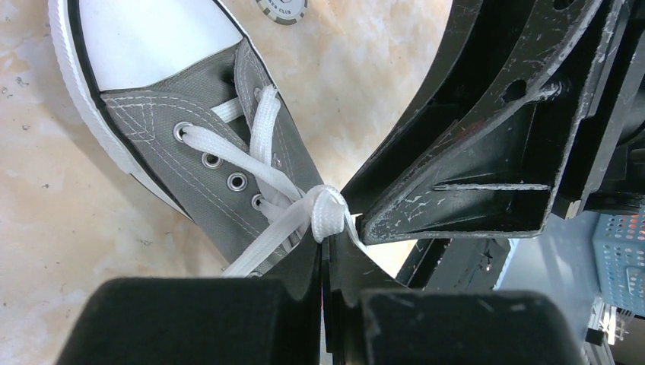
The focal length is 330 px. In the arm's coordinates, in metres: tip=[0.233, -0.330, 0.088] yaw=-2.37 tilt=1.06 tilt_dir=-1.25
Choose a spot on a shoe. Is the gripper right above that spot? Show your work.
Shoe: pixel (180, 103)
Going straight down, the gripper lands at: (327, 225)
Error right in the picture ≈ -0.059 m
Error up in the picture ≈ 0.052 m
Picture right, in the arm's axes = (cos(yaw), sin(yaw)) = (cos(-2.37), sin(-2.37)) = (-0.717, -0.697)
Picture up, in the arm's axes = (-sin(yaw), cos(yaw)) = (0.697, -0.717)
Move = error right × picture right + error up × picture up = -0.059 × (-0.717, -0.697) + 0.052 × (0.697, -0.717) = (0.079, 0.004) m
New position = tip + move = (0.233, -0.330) + (0.079, 0.004) = (0.312, -0.326) m
Distance to move = √(0.079² + 0.004²) = 0.079 m
Lined up (within 0.02 m)? 0.079 ≥ 0.02, so no
